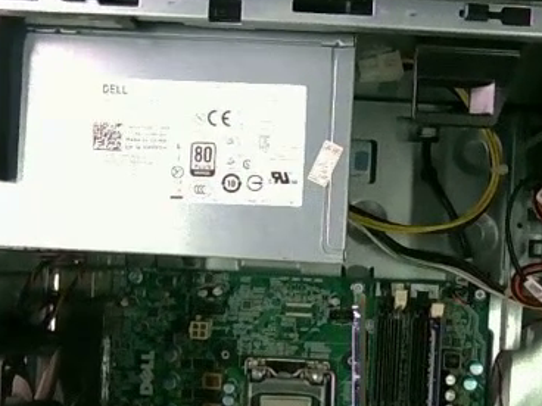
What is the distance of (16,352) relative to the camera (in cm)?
22.5

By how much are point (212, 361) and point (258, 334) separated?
3.1cm

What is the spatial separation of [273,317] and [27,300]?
0.13 meters

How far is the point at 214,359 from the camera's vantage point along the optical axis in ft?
1.12

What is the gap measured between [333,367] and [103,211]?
182 mm

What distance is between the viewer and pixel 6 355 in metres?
0.21

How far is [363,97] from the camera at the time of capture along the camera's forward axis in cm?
36.3

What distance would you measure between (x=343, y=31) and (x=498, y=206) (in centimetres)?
18.7

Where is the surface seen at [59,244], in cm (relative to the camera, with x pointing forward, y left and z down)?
(21.2, 7.4, 1.5)

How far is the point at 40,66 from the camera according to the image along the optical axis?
0.22 m

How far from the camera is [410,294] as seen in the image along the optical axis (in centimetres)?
33.2

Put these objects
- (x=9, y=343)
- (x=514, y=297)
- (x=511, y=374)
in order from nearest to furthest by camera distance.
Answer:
(x=9, y=343), (x=514, y=297), (x=511, y=374)

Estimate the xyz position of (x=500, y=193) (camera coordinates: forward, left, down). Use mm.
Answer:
(345, -139, -6)

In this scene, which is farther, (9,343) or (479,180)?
(479,180)

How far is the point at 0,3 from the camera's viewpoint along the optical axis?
21.2cm

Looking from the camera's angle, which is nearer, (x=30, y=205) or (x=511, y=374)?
(x=30, y=205)

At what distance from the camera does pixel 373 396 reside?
1.074 ft

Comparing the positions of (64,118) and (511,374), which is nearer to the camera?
(64,118)

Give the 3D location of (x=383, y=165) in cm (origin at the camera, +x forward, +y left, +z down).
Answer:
(35.6, -6.9, -2.3)

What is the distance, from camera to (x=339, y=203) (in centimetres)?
20.4

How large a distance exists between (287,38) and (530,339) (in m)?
0.25

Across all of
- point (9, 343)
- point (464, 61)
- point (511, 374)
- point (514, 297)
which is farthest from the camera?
point (511, 374)

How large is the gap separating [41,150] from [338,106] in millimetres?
105
